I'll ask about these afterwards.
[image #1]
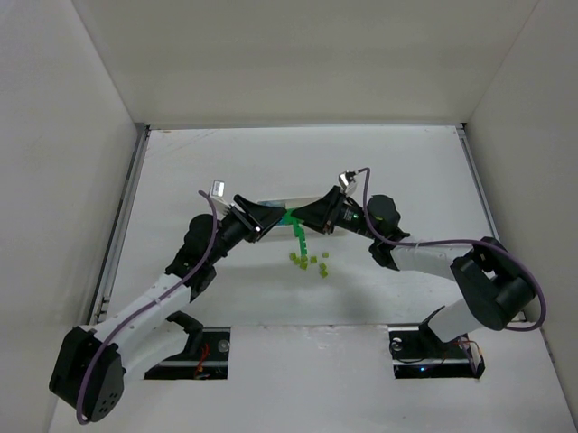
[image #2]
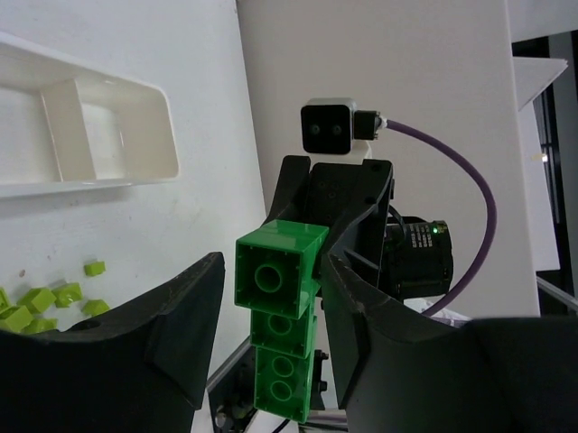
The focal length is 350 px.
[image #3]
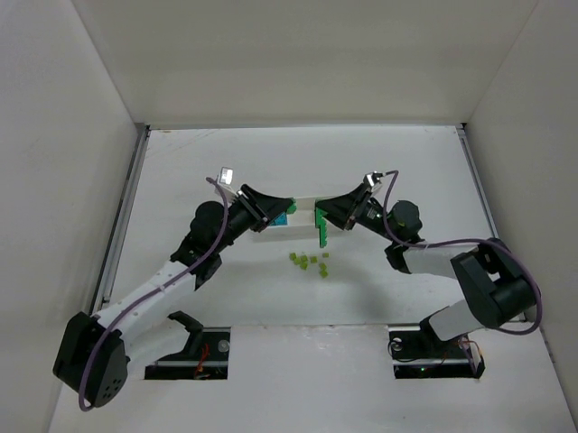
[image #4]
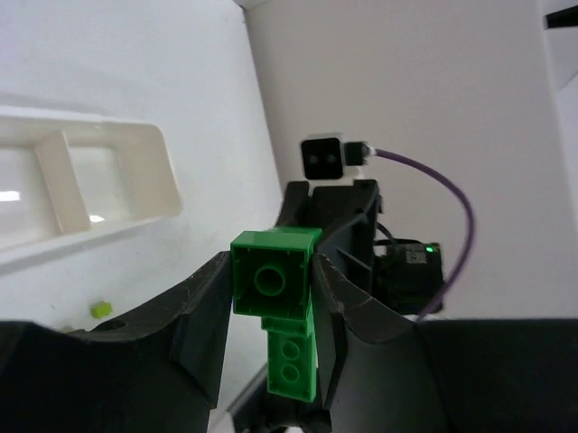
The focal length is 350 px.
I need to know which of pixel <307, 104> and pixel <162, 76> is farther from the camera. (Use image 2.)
pixel <162, 76>
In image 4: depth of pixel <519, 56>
about 64.4 cm
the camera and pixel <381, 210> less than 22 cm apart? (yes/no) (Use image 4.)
no
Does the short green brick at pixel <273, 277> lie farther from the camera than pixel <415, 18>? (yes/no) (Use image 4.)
no
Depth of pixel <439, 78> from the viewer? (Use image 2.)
about 72.9 cm
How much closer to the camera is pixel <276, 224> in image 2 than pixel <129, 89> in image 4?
22.2 cm
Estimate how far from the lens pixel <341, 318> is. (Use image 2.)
about 9.6 cm
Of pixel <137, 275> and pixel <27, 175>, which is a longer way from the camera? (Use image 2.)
pixel <137, 275>
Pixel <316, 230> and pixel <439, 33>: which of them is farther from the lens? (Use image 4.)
pixel <439, 33>
